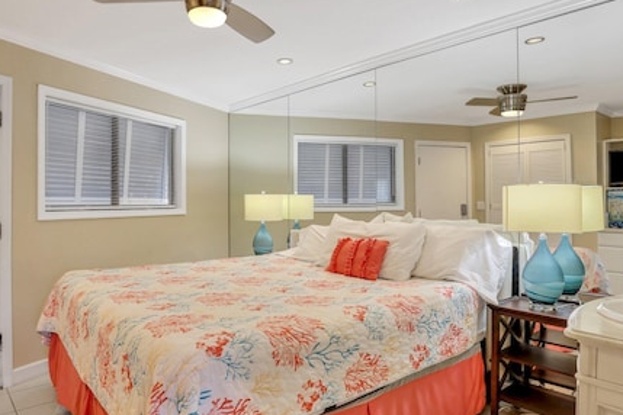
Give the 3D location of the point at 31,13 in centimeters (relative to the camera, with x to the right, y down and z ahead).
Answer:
(-186, -128, 243)

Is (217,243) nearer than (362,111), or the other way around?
(362,111)

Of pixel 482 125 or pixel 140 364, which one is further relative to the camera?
pixel 482 125

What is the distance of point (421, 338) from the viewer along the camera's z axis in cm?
213

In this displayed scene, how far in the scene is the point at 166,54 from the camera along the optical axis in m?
3.17

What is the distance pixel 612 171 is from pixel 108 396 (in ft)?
9.51

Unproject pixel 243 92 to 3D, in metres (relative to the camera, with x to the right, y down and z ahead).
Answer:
(-0.77, -1.28, 4.33)

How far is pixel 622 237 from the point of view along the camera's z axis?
2.49 m

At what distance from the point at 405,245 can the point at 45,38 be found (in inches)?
119

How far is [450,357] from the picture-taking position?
7.68ft

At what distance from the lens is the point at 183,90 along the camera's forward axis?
413cm

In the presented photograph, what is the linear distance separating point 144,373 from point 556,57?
296 cm

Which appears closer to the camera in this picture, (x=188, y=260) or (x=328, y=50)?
(x=328, y=50)

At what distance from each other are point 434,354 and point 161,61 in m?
3.04

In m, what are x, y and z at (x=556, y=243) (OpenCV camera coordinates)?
(1.52, 0.22, 2.69)

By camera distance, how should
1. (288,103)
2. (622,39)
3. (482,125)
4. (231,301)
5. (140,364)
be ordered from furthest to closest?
(288,103) → (482,125) → (622,39) → (231,301) → (140,364)

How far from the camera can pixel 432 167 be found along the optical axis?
3274mm

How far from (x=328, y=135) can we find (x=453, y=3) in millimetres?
1627

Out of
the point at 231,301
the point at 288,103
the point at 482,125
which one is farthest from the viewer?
the point at 288,103

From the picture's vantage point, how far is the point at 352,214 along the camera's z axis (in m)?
3.62

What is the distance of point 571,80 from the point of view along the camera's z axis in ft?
8.81

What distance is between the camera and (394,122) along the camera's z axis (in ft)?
11.2

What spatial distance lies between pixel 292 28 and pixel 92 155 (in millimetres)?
2084
